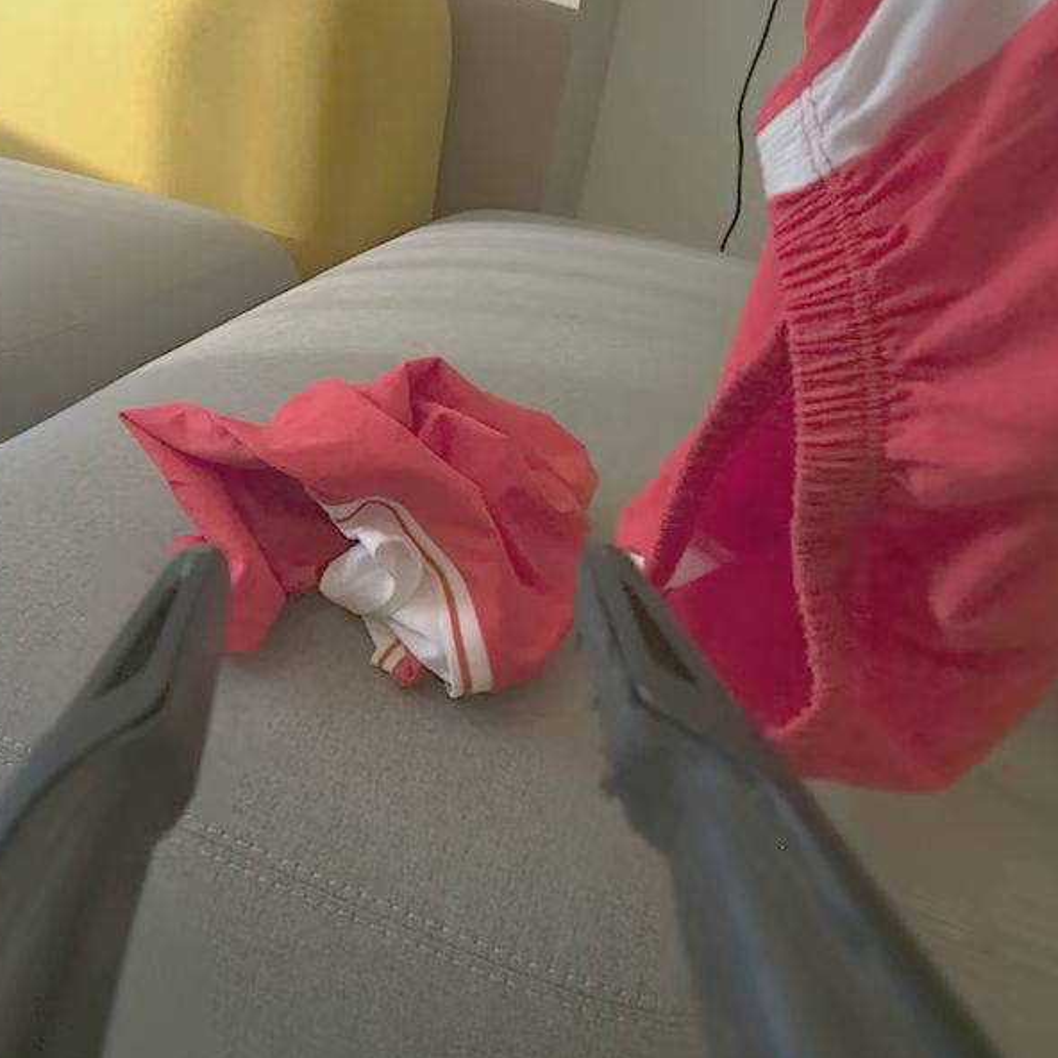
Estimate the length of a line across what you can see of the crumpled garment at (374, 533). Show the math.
Physical size ≈ 13.1 cm
Edges: (348, 382), (401, 681)
Size in the image = √((401 − 348)² + (681 − 382)²) = 304 px
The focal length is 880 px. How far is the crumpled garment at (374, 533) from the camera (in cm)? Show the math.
Depth = focal length × physical size / size in the image = 880 × 13.1 / 304 = 37.9 cm
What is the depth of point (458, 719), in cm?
37.1
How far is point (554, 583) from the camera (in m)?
0.379
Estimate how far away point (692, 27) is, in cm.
130.5
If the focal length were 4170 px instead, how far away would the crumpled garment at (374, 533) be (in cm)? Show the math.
Depth = focal length × physical size / size in the image = 4170 × 13.1 / 304 = 179.7 cm
